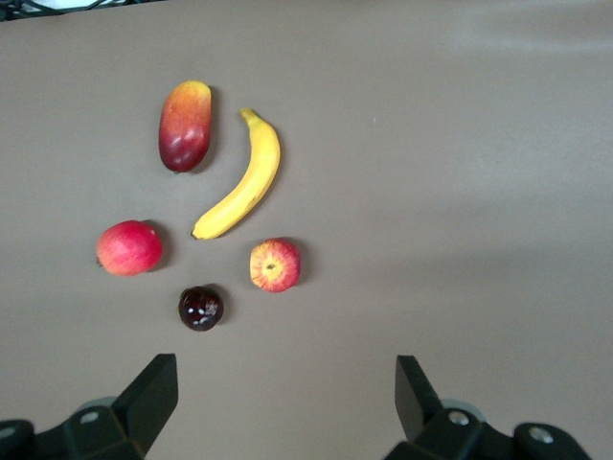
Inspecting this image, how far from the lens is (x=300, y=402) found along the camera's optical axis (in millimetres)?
551

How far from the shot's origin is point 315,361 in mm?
543

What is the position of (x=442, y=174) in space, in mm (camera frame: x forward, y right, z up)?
(507, 181, 81)

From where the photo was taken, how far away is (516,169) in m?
0.500

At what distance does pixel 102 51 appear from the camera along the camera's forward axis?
1.703 feet

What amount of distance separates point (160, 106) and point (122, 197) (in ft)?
0.467

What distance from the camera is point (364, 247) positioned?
0.523 m

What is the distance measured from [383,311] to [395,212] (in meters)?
0.143

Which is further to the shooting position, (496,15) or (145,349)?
(145,349)

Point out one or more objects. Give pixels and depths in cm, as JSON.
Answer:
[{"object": "apple", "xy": [275, 264], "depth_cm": 46.7}, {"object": "banana", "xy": [244, 182], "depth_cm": 48.8}]

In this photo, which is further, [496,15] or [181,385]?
[181,385]

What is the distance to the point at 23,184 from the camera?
54.3 centimetres

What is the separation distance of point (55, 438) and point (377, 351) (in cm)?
47.9

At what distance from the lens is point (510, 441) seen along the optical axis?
10.0 cm

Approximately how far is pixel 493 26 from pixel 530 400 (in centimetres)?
52.0

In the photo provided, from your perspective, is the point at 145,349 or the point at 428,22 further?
the point at 145,349

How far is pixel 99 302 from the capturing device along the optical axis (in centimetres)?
55.4

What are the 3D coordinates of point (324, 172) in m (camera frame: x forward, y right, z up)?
(0.517, 0.020, 0.085)
